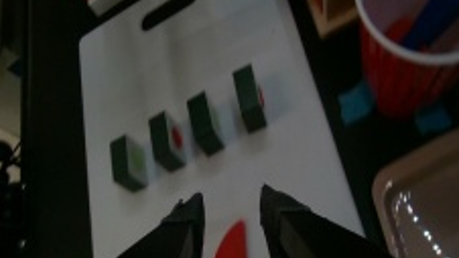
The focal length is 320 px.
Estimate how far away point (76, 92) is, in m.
0.436
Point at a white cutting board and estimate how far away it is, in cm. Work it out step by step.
Pixel: (240, 15)
Endpoints: (89, 202), (325, 125)
Apparent span = √((325 - 89)² + (202 - 125)²) = 248 px
Real span ≈ 27.4 cm
Distance from the camera = focal length · real span / apparent span = 320 · 27.4 / 248 = 35.4 cm
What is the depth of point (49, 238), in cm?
38.6
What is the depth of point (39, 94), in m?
0.461
